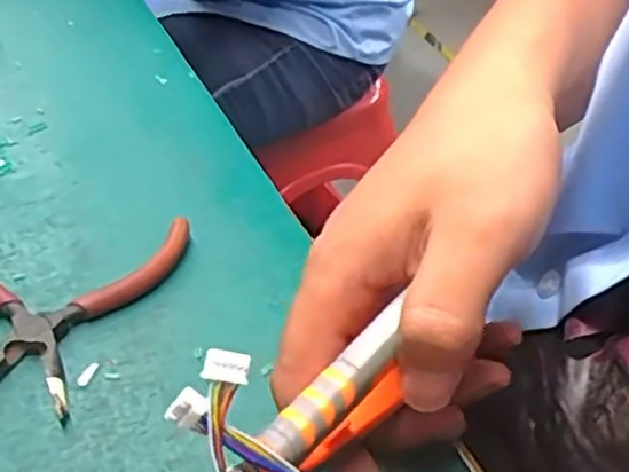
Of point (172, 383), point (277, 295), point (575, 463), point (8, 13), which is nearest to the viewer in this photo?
point (575, 463)

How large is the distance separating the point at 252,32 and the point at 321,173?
22.8 cm

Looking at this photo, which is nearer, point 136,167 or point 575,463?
point 575,463

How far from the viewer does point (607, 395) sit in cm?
24.7

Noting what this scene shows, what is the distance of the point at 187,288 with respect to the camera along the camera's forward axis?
0.337 meters

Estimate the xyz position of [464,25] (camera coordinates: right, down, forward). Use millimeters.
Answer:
(438, -614, 2187)

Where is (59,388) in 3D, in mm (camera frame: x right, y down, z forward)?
(-95, 57, 281)

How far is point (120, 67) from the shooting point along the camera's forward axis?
0.483 metres

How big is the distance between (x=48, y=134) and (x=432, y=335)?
0.292 metres

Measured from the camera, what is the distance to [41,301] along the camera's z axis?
32.4 centimetres

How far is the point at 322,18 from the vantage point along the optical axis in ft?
2.639

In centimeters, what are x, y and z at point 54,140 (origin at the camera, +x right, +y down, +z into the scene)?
(-14.3, -5.3, 41.7)

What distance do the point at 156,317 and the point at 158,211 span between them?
0.237ft

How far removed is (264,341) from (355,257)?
0.092m

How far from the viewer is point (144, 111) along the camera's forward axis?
0.444 meters

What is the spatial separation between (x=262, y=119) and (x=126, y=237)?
1.485ft

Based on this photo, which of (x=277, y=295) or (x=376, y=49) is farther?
(x=376, y=49)

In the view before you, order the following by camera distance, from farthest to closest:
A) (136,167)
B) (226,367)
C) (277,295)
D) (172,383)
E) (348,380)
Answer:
(136,167) > (277,295) > (172,383) > (348,380) > (226,367)

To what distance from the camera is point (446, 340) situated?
207mm

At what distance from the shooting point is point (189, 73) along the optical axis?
483 mm

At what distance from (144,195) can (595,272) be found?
0.223 metres

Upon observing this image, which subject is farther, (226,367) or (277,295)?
(277,295)

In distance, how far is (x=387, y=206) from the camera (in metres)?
0.233
